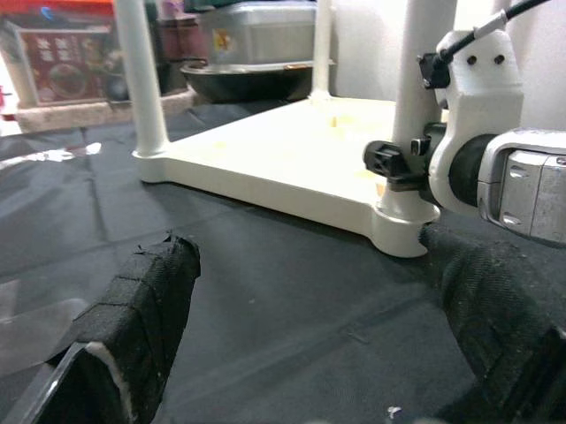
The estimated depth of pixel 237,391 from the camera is nineteen centimetres.
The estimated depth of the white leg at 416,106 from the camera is twenty-four centimetres.
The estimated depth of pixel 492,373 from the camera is seven centimetres.
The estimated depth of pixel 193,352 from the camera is twenty-one centimetres.
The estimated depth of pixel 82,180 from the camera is forty-four centimetres.
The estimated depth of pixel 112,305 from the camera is seven centimetres.
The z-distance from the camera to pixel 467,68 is twenty centimetres.
